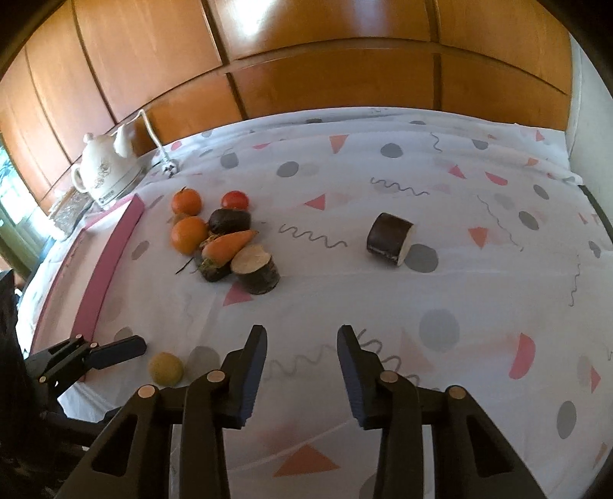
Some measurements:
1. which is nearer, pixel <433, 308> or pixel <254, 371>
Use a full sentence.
Looking at pixel <433, 308> and pixel <254, 371>, what sits nearer the lens is pixel <254, 371>.
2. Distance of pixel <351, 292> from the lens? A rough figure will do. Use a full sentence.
Pixel <351, 292> appears at a camera distance of 16 cm.
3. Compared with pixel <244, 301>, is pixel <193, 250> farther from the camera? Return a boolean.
true
